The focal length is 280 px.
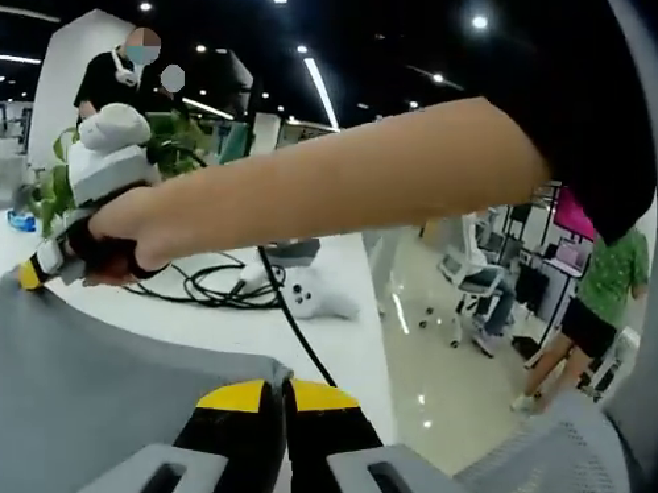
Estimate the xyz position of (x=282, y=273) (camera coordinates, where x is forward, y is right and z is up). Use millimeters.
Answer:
(560, -93, -55)

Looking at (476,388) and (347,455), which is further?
(476,388)

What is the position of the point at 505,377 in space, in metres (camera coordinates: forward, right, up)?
(1.805, 1.523, -1.055)

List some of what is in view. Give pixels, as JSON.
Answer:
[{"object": "grey towel", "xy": [59, 389]}]

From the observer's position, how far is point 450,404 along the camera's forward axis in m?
1.48

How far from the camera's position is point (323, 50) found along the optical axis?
3.37 m

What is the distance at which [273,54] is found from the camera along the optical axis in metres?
3.46

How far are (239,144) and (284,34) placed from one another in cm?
264.1

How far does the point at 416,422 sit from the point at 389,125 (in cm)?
164.9

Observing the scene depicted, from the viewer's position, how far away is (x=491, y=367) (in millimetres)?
1936

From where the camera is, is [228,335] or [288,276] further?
[288,276]

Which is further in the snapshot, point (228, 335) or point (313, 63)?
point (313, 63)

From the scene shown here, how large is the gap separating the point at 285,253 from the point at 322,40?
381.8 cm

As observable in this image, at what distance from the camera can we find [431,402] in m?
1.48

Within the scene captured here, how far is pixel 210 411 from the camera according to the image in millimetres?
74

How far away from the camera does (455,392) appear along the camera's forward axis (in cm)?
159.9

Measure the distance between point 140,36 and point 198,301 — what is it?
170.3 cm

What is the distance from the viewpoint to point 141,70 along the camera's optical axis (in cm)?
112.7
